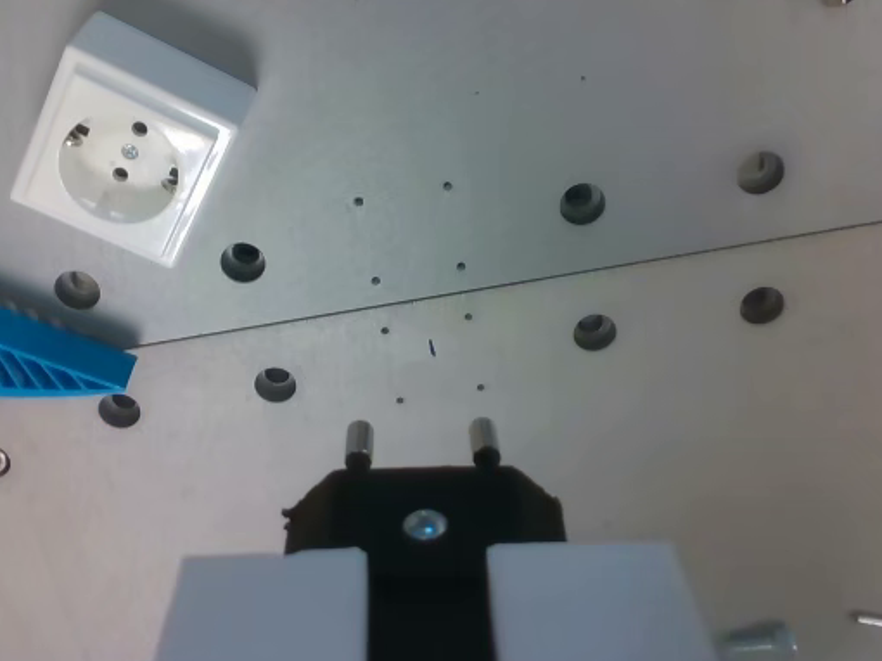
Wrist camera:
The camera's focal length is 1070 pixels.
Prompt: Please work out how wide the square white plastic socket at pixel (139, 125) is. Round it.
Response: 6 centimetres, roughly.

